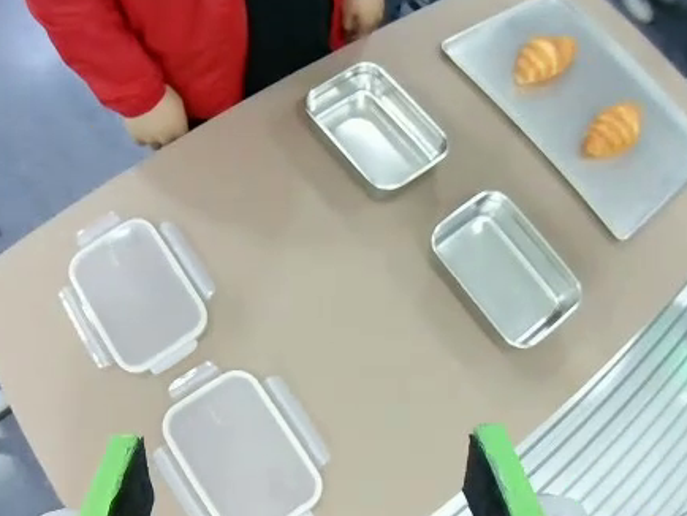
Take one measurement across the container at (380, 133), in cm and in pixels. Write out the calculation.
Actual span: about 18.0 cm
Opposite edges: (334, 76), (417, 176)
Span in pixels = sqrt((417 - 334)^2 + (176 - 76)^2) = 130 px
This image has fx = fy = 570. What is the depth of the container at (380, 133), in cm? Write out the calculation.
Distance = focal length * actual span / span in pixels = 570 * 18.0 / 130 = 78.9 cm
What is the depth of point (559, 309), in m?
0.695
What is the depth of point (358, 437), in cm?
65.7
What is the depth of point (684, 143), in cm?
79.6
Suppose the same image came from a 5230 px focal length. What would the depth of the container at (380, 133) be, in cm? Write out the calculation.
Distance = focal length * actual span / span in pixels = 5230 * 18.0 / 130 = 724.2 cm
